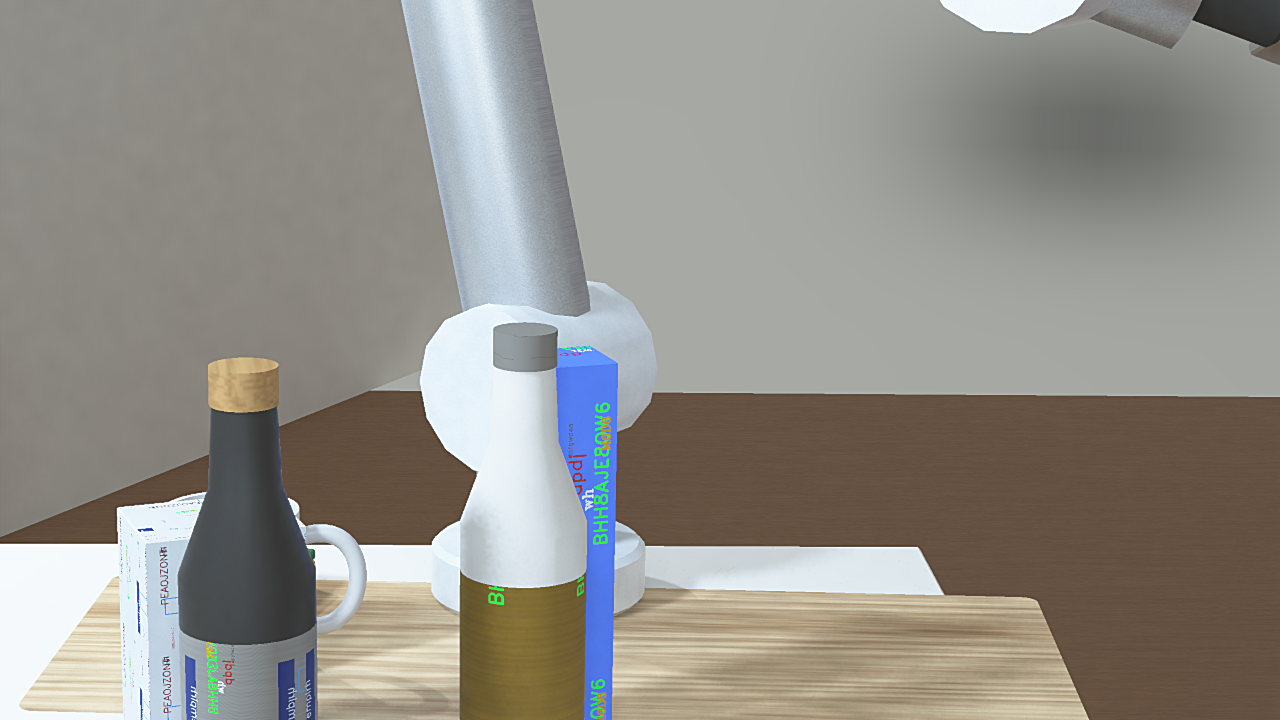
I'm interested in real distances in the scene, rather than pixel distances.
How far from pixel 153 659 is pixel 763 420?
4584 millimetres

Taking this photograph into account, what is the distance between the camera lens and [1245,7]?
108.5 centimetres

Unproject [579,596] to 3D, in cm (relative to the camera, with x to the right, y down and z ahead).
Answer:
(-2.8, 11.1, 112.8)

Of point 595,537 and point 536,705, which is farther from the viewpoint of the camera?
point 595,537

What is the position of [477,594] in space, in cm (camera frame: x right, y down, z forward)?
(-7.6, 10.9, 111.8)

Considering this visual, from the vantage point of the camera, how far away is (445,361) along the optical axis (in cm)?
139.2

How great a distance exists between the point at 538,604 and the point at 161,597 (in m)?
0.17

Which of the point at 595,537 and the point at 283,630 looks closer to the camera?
the point at 283,630

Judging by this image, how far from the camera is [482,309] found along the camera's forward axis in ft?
4.50

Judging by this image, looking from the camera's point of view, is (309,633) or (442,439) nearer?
(309,633)

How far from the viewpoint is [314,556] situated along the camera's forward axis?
1.45 meters

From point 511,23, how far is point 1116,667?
115.45 inches

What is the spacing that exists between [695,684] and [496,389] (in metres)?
0.28

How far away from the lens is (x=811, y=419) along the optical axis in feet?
18.66

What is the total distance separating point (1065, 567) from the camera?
15.132 ft

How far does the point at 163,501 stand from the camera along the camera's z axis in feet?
16.16

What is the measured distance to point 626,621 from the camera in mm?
1409

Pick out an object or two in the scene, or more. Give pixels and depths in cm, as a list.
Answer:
- bottle (523, 549): 110.5 cm
